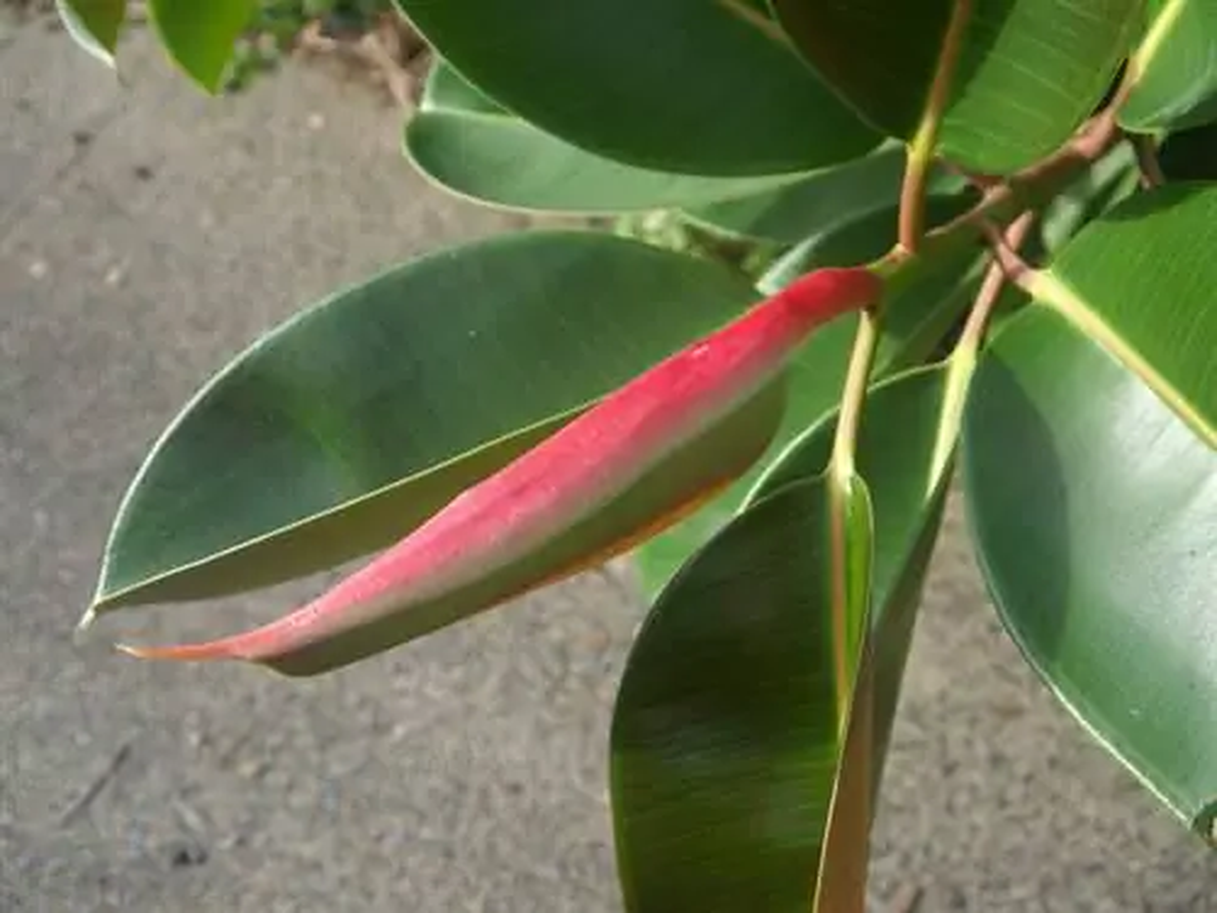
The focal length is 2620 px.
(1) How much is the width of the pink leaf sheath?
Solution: 22 millimeters
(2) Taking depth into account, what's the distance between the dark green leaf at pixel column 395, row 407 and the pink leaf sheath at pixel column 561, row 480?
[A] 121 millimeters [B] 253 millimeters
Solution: A
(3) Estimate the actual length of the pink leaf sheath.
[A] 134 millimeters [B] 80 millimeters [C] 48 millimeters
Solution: A
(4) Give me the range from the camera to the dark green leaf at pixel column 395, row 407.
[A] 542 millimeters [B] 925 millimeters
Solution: A
